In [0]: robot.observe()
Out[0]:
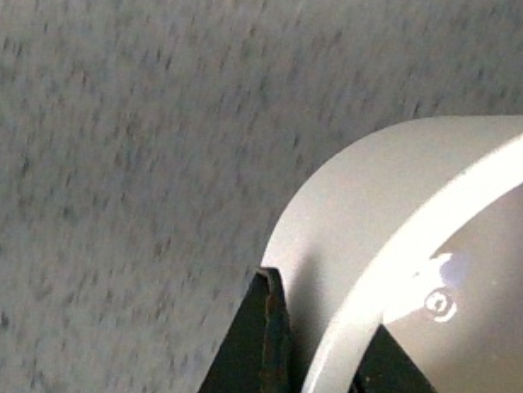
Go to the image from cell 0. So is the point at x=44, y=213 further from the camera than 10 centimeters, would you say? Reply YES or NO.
YES.
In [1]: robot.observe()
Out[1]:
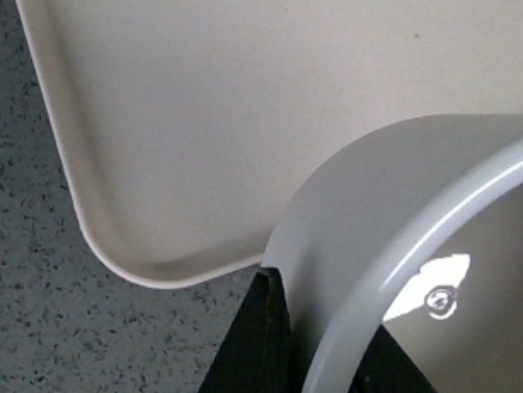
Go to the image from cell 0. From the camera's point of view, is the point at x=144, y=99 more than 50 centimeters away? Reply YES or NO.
NO.
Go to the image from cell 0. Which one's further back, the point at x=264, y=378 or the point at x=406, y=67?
The point at x=406, y=67.
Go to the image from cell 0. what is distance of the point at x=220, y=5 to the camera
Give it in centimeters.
25.2 centimeters.
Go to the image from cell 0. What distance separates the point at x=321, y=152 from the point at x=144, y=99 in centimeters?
6.7 centimeters.
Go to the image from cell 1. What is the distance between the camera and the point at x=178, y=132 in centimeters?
26.2 centimeters.
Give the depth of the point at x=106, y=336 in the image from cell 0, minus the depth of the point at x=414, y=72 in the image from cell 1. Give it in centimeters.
-4.7 centimeters.
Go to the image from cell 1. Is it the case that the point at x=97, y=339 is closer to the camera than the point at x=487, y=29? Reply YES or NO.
YES.
